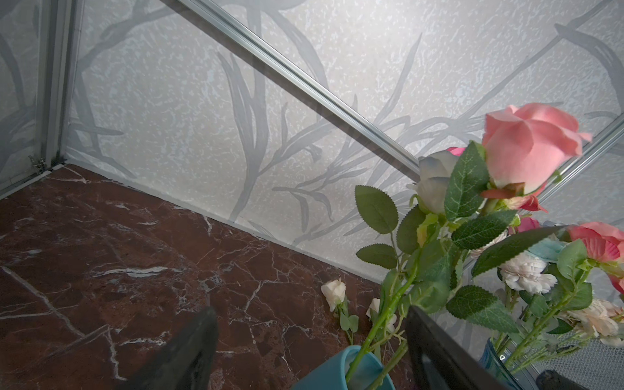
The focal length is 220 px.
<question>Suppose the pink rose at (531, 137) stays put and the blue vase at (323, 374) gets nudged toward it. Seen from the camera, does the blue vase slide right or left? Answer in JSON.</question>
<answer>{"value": "right"}</answer>
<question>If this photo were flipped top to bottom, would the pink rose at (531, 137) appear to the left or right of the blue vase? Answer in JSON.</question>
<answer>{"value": "right"}</answer>
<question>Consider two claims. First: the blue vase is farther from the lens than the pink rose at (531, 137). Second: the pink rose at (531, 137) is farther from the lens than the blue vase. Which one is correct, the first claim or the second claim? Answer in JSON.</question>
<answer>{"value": "the first claim"}</answer>
